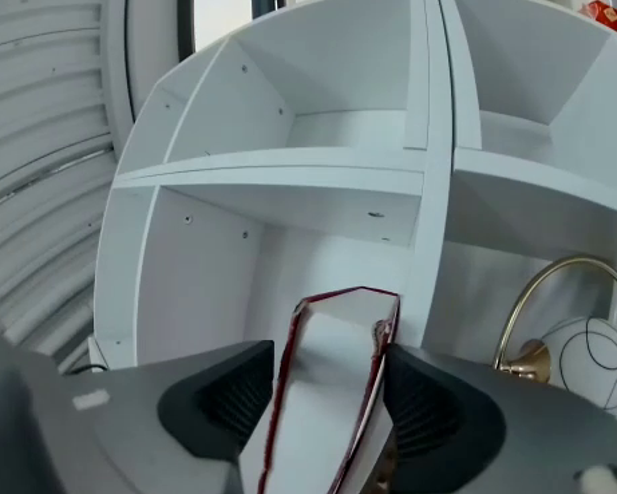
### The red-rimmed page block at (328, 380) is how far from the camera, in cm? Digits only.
8.8

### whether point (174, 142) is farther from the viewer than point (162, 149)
No

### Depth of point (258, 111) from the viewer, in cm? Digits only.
36.5

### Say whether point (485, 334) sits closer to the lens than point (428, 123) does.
No

